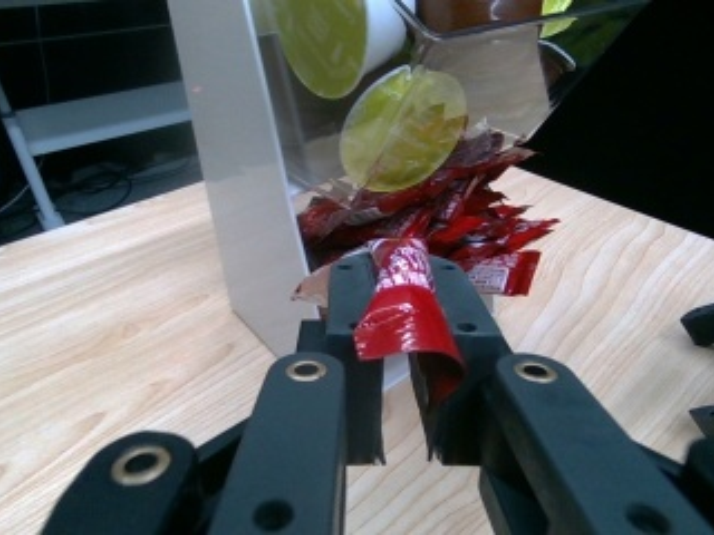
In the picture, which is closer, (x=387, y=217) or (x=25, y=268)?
(x=387, y=217)

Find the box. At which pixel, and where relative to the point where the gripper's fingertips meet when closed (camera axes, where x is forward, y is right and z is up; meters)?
[228,168], offset (0.137, -0.074, 0.059)

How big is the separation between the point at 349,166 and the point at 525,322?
0.206 m

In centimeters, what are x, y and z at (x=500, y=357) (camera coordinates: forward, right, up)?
(8.0, 2.4, -1.5)

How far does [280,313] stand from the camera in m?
0.273

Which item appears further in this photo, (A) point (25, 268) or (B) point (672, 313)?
(A) point (25, 268)

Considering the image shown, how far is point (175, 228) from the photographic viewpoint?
43.2cm

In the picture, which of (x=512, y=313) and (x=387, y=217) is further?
(x=512, y=313)

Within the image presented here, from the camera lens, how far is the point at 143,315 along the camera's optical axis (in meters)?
0.339

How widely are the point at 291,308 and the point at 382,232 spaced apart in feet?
0.229

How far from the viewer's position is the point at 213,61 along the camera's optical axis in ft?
0.715

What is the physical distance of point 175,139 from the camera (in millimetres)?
2150

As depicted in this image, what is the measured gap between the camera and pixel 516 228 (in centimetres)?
26.3

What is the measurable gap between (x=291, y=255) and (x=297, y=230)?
0.059 feet

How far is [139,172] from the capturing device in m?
1.926

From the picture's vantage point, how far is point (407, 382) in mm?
291

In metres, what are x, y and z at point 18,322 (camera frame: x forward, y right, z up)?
(0.330, -0.237, -0.038)

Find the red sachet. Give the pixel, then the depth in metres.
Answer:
(407, 308), 0.083 metres

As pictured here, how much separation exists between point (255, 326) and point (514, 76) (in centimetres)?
21.5
